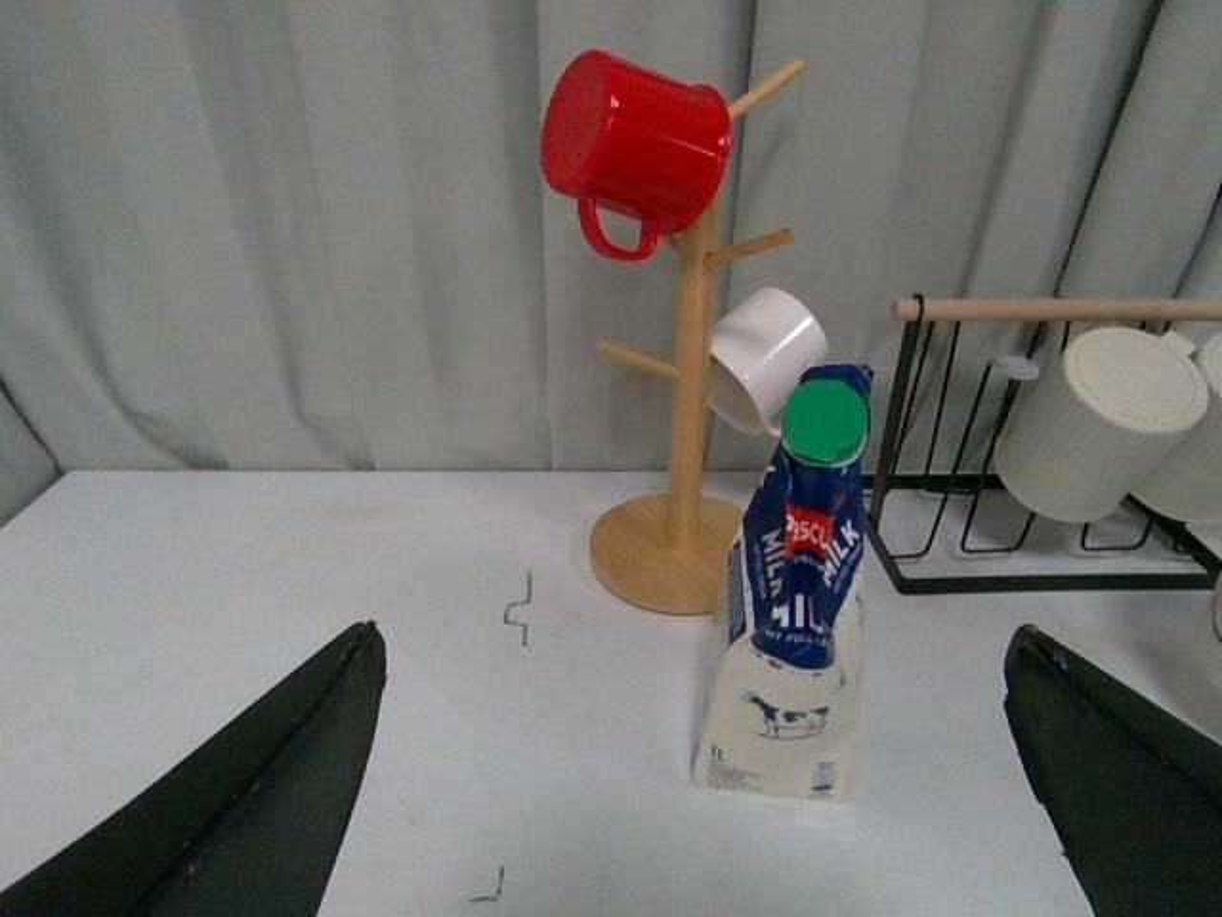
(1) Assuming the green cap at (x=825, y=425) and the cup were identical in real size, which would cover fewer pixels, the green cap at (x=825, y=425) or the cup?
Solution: the cup
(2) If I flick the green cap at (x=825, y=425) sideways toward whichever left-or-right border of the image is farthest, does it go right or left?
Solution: left
